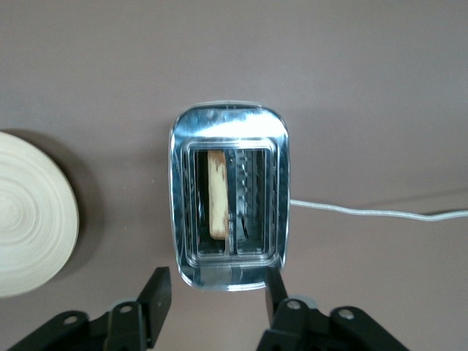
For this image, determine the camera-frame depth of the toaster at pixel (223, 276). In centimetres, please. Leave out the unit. 37.7
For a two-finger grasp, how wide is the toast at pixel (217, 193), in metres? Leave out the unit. 0.023
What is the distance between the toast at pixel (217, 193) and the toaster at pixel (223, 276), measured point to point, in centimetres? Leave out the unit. 11.6
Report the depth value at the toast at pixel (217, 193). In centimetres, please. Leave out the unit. 34.6
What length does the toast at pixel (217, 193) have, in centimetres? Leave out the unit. 11.2
